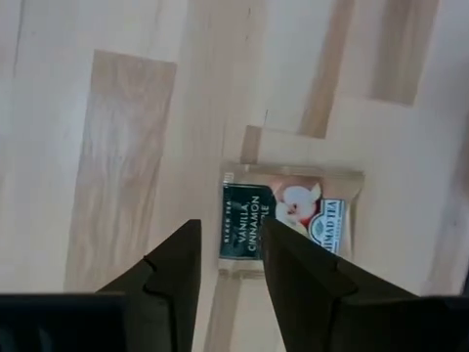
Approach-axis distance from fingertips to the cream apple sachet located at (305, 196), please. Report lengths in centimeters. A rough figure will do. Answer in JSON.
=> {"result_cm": 7}
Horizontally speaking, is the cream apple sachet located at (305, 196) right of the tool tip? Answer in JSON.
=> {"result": true}
